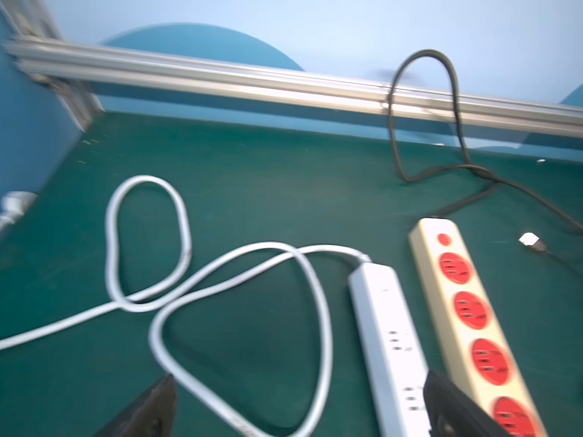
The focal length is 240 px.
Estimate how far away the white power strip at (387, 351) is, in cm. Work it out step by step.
Actual size ≈ 5.0 cm
Edges: (364, 357), (420, 345)
Size in the image = sqrt((420 - 364)^2 + (357 - 345)^2) = 57 px
Depth = focal length * actual size / size in the image = 240 * 5.0 / 57 = 21.1 cm
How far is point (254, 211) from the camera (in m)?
0.311
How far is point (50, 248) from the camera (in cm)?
26.2
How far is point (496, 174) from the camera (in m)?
0.396
